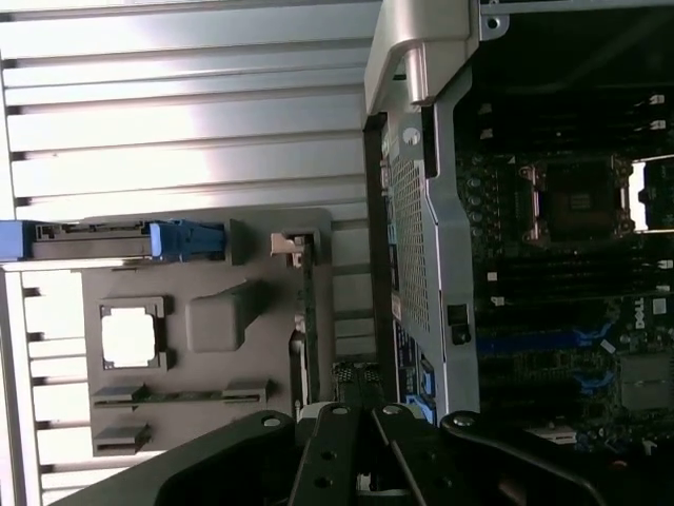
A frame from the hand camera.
What distance separates point (595, 238) from the camera? Answer in a sentence. Answer: I'd estimate 351 millimetres.
What distance is point (631, 367) from the camera at? Tell me briefly. Answer: Close to 349 millimetres.
Please compute the straight-line distance between point (313, 361) and point (631, 367). Tell me briefly. Answer: ~272 millimetres
Estimate the camera's range to point (121, 401). Answer in a sentence. Answer: It's 337 millimetres away.
I need the actual distance from point (129, 224) to point (270, 423), not the on-screen one. Tell me briefly. Answer: Roughly 156 millimetres in a straight line.
Q: distance between point (595, 238) and point (121, 401)? Answer in a sentence. Answer: The distance is about 420 millimetres.
